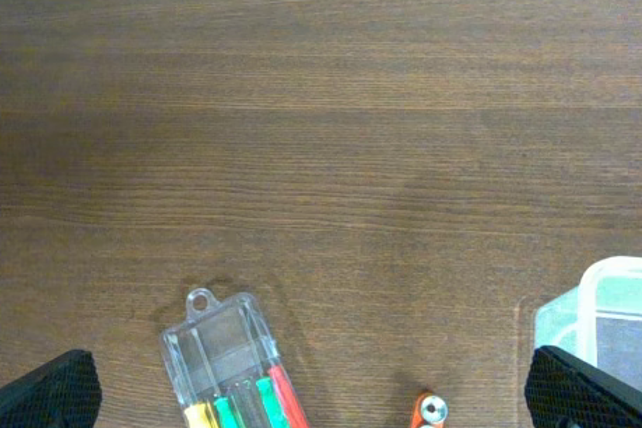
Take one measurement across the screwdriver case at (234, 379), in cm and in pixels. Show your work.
Real size ≈ 7.4 cm
Edge pixels: (177, 400), (280, 364)
Apparent size = √((280 − 177)² + (400 − 364)²) = 109 px
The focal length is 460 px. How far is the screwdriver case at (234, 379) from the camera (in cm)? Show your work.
Distance = focal length × real size ÷ apparent size = 460 × 7.4 ÷ 109 = 31.2 cm
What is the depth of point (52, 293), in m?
0.347
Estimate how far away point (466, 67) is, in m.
0.378
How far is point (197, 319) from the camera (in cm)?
32.6
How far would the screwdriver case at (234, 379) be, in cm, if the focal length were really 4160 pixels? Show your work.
Distance = focal length × real size ÷ apparent size = 4160 × 7.4 ÷ 109 = 282.4 cm
